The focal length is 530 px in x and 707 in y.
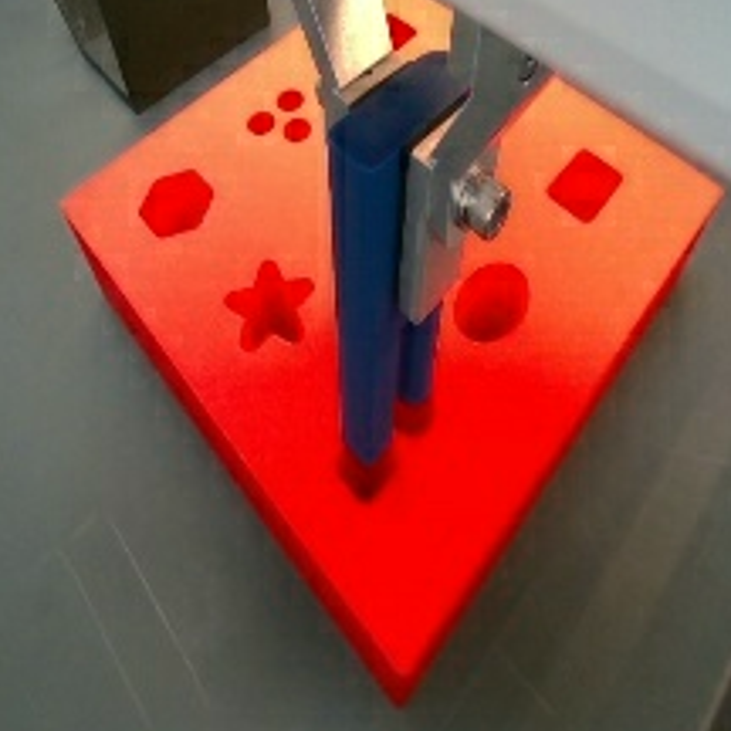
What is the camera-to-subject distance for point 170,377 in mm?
244

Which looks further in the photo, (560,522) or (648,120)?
(560,522)

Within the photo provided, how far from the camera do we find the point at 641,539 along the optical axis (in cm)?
23.0

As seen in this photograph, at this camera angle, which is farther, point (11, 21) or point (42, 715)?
point (11, 21)

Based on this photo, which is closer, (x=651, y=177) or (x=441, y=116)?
(x=441, y=116)

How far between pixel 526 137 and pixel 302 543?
0.622 ft

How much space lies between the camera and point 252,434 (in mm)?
200

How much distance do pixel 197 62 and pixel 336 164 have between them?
12.56 inches

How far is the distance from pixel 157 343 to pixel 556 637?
0.616 ft

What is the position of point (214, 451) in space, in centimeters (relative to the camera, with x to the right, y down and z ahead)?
(-7.2, 3.1, 25.2)

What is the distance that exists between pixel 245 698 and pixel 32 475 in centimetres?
13.3

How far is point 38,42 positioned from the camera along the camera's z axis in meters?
0.41

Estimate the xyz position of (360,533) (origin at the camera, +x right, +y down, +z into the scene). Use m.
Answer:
(-0.002, 0.044, 0.184)

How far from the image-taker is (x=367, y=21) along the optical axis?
122 mm

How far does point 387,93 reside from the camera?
0.400 feet

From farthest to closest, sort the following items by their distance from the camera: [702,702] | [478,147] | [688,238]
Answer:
[688,238] > [702,702] > [478,147]

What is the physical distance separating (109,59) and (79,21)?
3.4 centimetres

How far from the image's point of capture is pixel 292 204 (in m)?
0.25

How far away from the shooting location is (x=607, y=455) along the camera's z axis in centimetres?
24.8

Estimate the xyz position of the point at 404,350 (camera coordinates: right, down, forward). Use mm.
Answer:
(13, -4, 179)

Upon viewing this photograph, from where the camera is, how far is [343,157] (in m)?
0.11

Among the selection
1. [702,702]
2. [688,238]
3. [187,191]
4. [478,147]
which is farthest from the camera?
[187,191]

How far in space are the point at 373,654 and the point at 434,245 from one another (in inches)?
4.44
